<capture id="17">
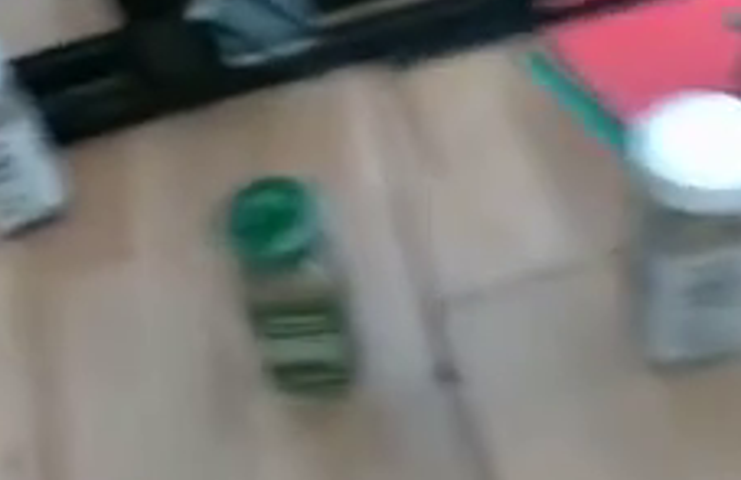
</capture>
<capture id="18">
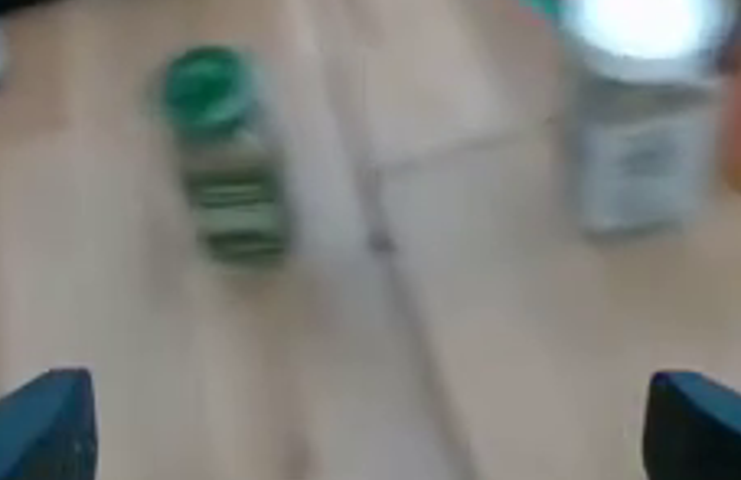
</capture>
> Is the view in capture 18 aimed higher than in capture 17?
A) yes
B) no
B) no
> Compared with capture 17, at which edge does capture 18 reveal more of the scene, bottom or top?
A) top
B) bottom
B) bottom
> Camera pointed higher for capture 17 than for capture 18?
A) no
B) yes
B) yes
